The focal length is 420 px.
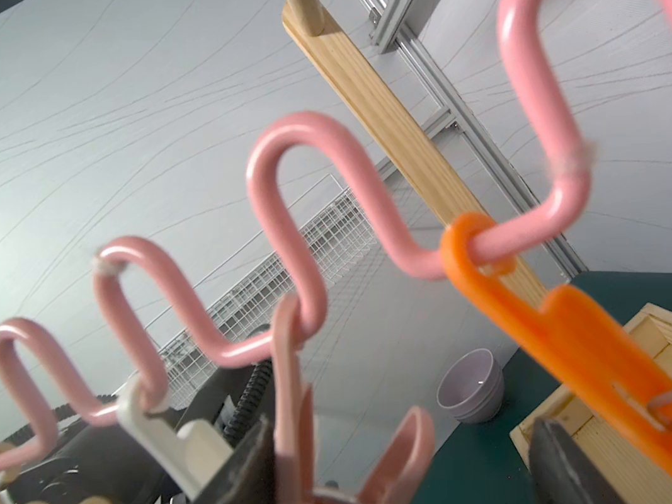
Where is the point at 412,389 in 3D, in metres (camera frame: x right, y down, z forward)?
(0.143, 0.224, 0.770)

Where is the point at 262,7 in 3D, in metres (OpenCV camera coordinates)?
(-0.125, -0.400, 0.730)

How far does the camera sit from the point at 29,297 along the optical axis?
677mm

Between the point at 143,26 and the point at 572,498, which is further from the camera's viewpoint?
the point at 143,26

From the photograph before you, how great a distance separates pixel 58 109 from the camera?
2.242 ft

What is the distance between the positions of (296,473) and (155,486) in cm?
23.8

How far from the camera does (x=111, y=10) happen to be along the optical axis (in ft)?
2.280

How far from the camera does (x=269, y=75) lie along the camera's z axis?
73.2 cm

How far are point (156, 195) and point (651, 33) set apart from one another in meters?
0.695

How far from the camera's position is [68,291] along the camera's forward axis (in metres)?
0.686

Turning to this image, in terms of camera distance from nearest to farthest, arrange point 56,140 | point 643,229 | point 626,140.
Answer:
1. point 626,140
2. point 643,229
3. point 56,140

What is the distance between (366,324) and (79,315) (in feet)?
1.410

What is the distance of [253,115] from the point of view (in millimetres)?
728

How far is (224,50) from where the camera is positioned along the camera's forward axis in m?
0.721

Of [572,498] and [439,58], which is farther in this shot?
[439,58]

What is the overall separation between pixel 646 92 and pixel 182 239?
673mm

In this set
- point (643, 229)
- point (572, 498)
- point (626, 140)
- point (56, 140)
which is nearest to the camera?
point (572, 498)

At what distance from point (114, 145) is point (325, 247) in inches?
13.99

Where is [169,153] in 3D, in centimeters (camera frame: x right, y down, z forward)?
(-25.8, -15.0, 70.8)

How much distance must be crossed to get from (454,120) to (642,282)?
1.316 feet

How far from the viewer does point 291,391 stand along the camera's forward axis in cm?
9.8

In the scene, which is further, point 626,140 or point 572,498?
point 626,140

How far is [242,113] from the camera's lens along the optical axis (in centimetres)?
72.5
